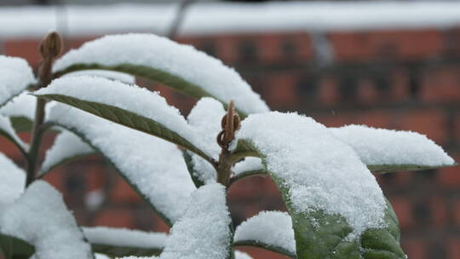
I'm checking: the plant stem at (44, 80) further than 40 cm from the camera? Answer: Yes.
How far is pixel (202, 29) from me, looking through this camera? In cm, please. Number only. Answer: 205.8
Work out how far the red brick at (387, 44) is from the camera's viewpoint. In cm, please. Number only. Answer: 209.5
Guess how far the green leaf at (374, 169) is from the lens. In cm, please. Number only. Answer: 74.4
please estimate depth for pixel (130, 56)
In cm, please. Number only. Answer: 83.4
